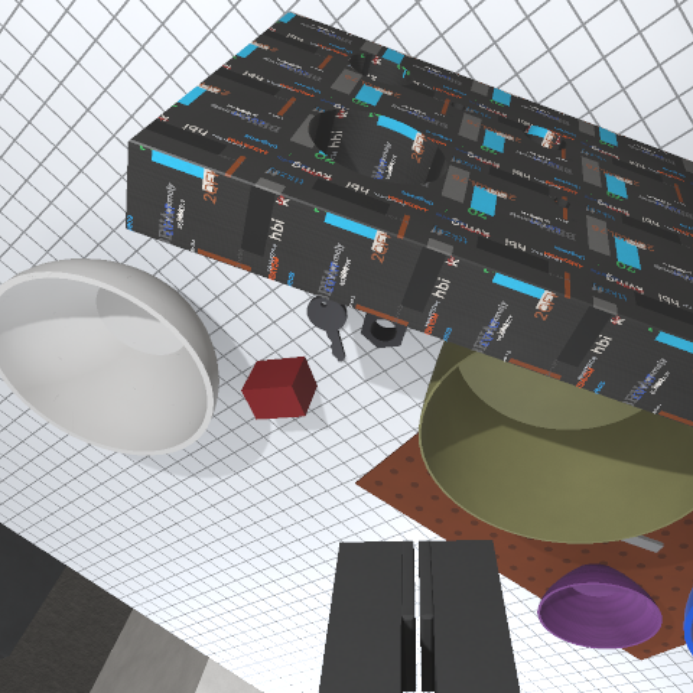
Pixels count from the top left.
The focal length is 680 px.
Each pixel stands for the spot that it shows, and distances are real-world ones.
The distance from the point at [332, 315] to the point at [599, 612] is 33.7cm.
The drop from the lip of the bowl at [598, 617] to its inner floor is 3.1cm.
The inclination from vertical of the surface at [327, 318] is 90 degrees.
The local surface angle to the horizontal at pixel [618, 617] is 50 degrees.
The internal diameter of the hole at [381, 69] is 3.0cm.
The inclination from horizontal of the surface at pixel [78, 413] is 74 degrees.
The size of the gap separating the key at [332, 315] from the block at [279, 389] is 2.1cm.
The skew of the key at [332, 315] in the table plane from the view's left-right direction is 61 degrees.
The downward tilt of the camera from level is 49 degrees.
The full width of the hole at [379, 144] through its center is 5.1cm.
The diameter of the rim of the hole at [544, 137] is 2.0cm.
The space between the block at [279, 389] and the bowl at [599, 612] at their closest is 23.1cm.
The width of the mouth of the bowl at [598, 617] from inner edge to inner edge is 8.7cm.
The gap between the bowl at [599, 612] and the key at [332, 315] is 23.7cm.
